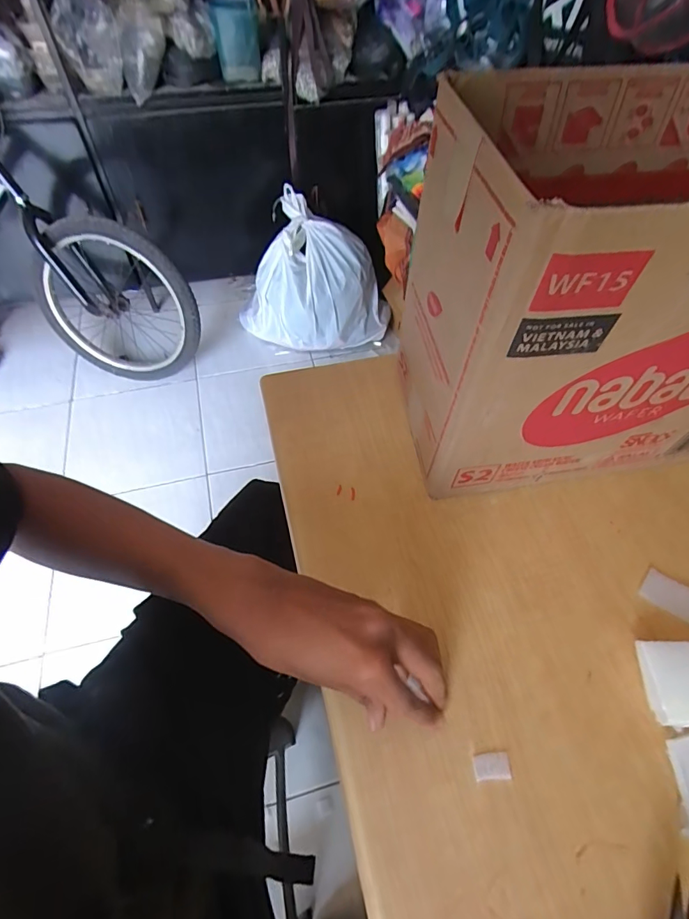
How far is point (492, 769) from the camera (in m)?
0.287
